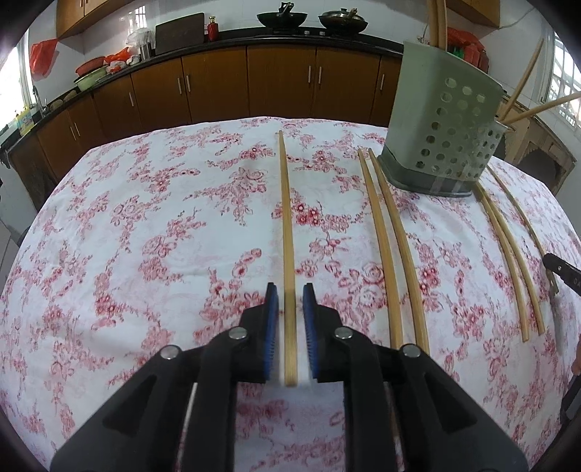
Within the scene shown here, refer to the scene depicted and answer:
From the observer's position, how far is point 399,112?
16.9cm

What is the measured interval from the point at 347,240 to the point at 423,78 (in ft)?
0.49

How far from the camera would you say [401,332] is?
11.2 centimetres

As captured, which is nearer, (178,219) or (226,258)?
(226,258)

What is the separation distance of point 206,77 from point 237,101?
247mm

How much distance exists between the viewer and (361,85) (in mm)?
1032

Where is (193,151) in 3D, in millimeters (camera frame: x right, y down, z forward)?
(-114, -101, 232)

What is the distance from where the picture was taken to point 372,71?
37.52 inches

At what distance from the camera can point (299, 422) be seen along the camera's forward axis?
8.3cm

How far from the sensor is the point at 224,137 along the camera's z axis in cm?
25.2

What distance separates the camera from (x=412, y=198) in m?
0.19

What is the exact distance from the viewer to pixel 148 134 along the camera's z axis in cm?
27.8

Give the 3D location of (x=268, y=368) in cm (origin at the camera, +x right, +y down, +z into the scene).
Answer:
(-0.7, 4.6, 6.7)

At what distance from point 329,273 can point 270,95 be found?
1274 millimetres

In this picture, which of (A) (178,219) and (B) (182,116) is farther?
(B) (182,116)

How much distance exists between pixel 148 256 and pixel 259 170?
4.96 inches

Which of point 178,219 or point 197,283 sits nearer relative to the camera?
point 197,283

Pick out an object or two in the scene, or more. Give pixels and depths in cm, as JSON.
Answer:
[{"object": "grey-green perforated plastic holder", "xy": [443, 120], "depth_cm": 13.6}]
